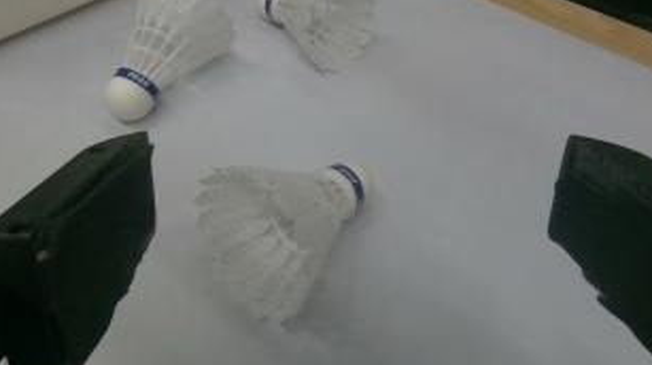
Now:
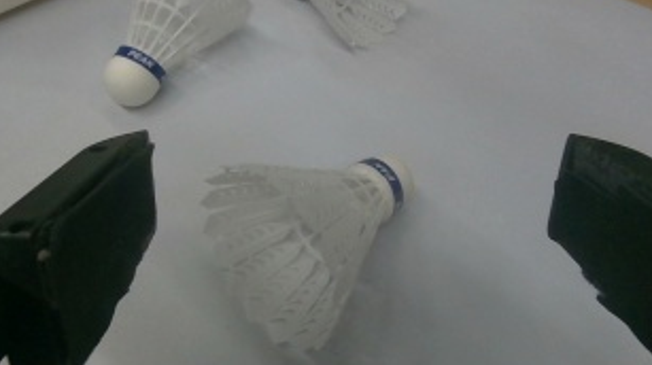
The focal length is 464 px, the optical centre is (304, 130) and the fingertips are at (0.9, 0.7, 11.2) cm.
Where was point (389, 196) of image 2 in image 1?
[352, 195]
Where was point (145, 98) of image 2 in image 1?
[141, 114]
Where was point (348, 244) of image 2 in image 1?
[317, 233]
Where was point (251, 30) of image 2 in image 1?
[234, 55]
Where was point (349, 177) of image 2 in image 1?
[319, 179]
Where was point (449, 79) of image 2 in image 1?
[407, 99]
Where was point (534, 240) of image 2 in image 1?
[490, 237]
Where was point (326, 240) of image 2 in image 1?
[298, 229]
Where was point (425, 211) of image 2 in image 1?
[384, 210]
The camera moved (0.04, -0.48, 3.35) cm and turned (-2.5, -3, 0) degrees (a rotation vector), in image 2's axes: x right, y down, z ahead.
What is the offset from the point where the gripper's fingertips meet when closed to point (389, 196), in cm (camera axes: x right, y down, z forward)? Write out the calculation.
Match in image 1: (352, 195)
Lens distortion: small
Corrected for the turn = (352, 195) rotated by (2.5, 3, 0) degrees = (376, 175)
Shift in y = 175 - 196 = -21 px
Pixels from centre = 175 - 130 = 45 px
Depth = (focal length * move down - pixels from centre * move ahead) / shift = (464 * (-0.48) - 45 * 3.35) / (-21) = (-222.72 - 150.75) / (-21) = -373.47 / (-21) = 17.8 cm
Right of the camera = (x - centre x) * depth / focal length = (389 - 304) * 17.8 / 464 = 3.3 cm
Down from the camera = (y - centre y) * depth / focal length = (196 - 130) * 17.8 / 464 = 2.5 cm
From the fingertips = (right, down, depth) - fingertips = (3.3, 2.5, 17.8) - (0.9, 0.7, 11.2) = (2.4, 1.8, 6.6) cm
Between the fingers? no
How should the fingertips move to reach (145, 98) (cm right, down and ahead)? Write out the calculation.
Match in image 1: (141, 114)
Lens distortion: small
Corrected for the turn = (141, 114) rotated by (2.5, 3, 0) degrees = (167, 94)
Shift in x = 167 - 145 = 22 px
Pixels from centre = 167 - 304 = -137 px
Depth = (focal length * move right - pixels from centre * move ahead) / shift = (464 * 0.04 - (-137) * 3.35) / 22 = (18.56 - (-458.95)) / 22 = 477.51 / 22 = 21.7 cm
Right of the camera = (x - centre x) * depth / focal length = (145 - 304) * 21.7 / 464 = -7.4 cm
Down from the camera = (y - centre y) * depth / focal length = (98 - 130) * 21.7 / 464 = -1.5 cm
From the fingertips = (right, down, depth) - fingertips = (-7.4, -1.5, 21.7) - (0.9, 0.7, 11.2) = (-8.3, -2.2, 10.5) cm
Between the fingers? no
